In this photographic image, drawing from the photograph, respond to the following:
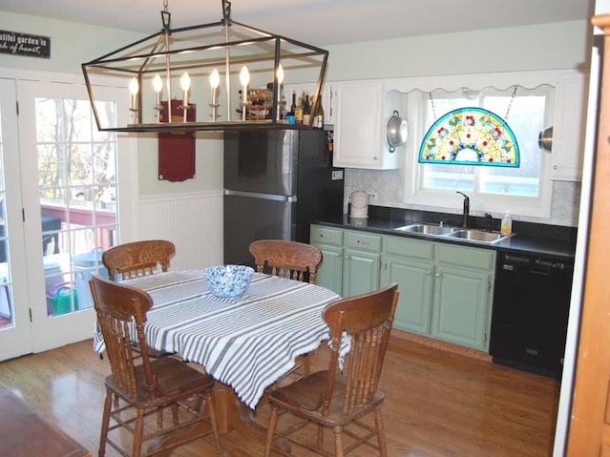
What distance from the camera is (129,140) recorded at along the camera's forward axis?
173 inches

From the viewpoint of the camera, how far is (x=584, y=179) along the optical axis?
175cm

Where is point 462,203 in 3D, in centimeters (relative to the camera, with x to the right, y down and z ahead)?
(127, -20, 452)

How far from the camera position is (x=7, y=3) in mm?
3407

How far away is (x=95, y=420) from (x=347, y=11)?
2808 millimetres

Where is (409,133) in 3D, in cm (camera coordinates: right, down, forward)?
(87, -80, 471)

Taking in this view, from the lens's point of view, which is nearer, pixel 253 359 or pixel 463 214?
pixel 253 359

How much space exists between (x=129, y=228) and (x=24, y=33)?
5.17 feet

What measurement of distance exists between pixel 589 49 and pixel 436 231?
5.51 ft

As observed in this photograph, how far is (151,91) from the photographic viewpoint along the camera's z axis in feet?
14.8

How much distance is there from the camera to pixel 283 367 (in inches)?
89.7

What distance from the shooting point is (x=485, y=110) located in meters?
4.36

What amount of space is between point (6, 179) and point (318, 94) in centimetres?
256

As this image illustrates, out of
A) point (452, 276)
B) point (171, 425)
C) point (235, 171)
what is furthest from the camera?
point (235, 171)

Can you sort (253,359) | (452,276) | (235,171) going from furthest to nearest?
(235,171), (452,276), (253,359)

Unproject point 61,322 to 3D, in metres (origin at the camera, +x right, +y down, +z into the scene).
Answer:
(-1.79, 0.70, 4.14)

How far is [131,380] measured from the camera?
2.39 metres

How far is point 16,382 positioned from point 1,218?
3.53 ft

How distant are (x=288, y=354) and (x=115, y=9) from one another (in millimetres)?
2523

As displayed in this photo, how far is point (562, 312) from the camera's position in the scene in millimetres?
3576

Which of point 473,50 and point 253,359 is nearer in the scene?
point 253,359

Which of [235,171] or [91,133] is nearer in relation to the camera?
[91,133]

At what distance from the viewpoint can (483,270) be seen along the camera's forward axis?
3.87 m
